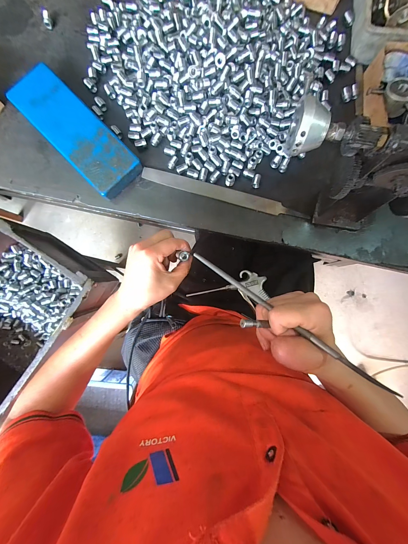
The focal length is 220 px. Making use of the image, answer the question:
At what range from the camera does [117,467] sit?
184 mm

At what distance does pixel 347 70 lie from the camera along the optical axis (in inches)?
15.88

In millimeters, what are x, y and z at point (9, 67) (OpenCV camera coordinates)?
(-354, -372, 401)

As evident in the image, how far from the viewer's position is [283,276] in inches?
17.73

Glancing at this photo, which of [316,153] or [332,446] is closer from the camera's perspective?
[332,446]

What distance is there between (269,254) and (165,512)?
1.350 feet

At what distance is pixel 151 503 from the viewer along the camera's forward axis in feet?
0.514

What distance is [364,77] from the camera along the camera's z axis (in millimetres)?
404

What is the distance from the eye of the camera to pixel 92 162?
368 millimetres

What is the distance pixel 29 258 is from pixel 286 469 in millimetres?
617

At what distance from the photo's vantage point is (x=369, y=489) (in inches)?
6.48

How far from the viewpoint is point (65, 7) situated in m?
0.422

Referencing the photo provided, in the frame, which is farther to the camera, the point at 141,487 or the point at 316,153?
the point at 316,153

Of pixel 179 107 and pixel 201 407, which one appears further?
pixel 179 107

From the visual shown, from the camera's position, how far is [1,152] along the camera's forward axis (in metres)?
0.398

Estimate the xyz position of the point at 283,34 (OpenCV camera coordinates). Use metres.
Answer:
(0.140, -0.419, 0.388)

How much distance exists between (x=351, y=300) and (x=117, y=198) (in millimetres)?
1032

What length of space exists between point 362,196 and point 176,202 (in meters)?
0.305

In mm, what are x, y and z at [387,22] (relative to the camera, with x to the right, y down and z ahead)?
(310, -421, 372)

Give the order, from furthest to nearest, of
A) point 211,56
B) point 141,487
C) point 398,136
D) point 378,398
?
1. point 211,56
2. point 378,398
3. point 398,136
4. point 141,487

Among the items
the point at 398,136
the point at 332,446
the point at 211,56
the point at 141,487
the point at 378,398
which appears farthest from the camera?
the point at 211,56

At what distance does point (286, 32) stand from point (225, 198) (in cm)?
31.4

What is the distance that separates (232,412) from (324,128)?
0.302 metres
